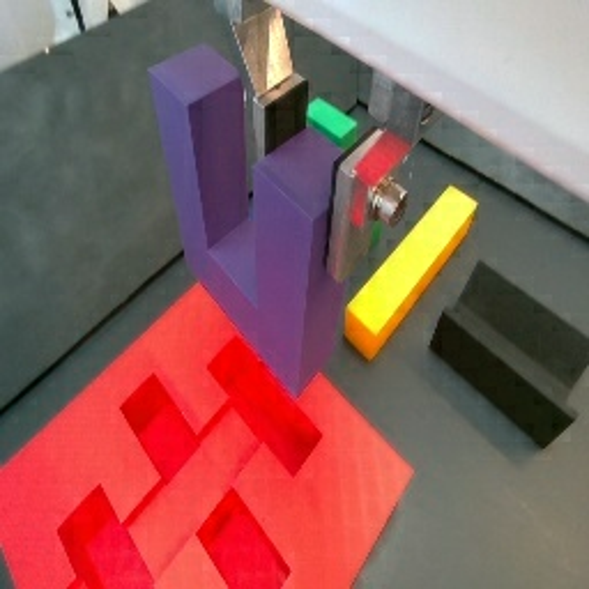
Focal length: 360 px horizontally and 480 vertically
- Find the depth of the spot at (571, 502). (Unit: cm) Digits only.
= 30.1
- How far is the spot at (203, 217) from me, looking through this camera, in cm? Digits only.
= 18.8
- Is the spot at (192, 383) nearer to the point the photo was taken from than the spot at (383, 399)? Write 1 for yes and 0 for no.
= 1
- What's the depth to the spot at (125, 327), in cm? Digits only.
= 39.9
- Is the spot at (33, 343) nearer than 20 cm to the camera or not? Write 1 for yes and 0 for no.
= 0
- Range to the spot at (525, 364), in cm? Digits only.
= 35.6
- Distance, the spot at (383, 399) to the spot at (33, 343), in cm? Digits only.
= 35.4
